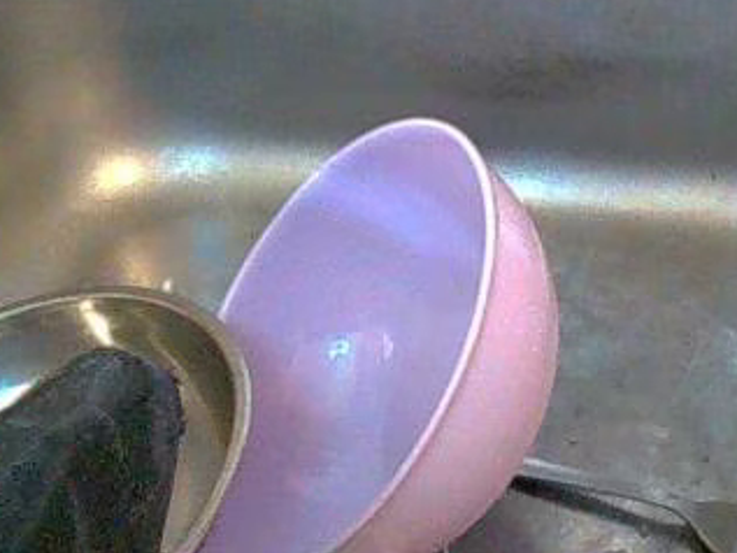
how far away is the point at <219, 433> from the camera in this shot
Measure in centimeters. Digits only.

28.5

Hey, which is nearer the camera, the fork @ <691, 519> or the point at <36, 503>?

point at <36, 503>

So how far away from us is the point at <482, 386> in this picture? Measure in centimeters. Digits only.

22.0

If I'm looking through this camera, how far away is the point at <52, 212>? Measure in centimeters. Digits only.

40.7

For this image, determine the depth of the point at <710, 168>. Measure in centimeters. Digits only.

39.1

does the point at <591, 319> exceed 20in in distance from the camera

no

